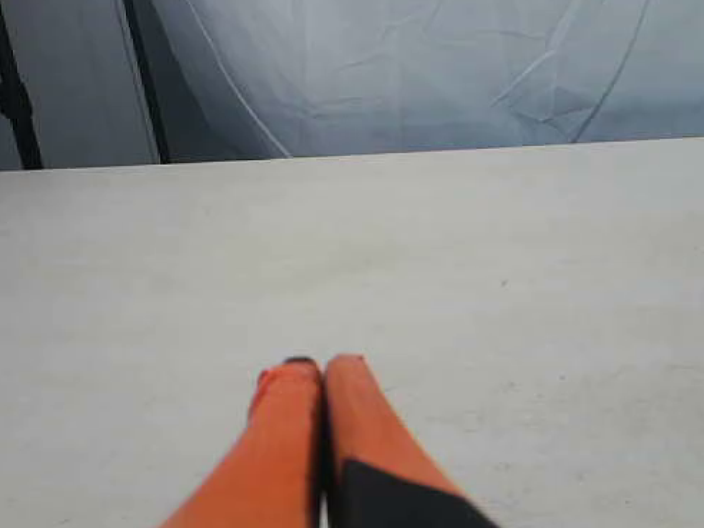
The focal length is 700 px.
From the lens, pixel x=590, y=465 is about 368 millimeters away.
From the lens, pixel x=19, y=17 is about 946 millimeters away.
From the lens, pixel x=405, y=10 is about 723 millimeters away.
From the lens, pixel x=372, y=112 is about 780 millimeters away.
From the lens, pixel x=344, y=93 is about 771 millimeters away.
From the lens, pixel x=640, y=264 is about 523 millimeters away.
